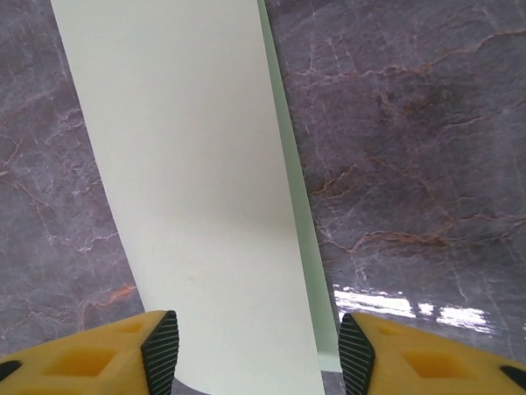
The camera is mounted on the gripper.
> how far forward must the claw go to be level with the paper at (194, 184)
6.4 cm
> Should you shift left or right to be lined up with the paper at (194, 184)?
left
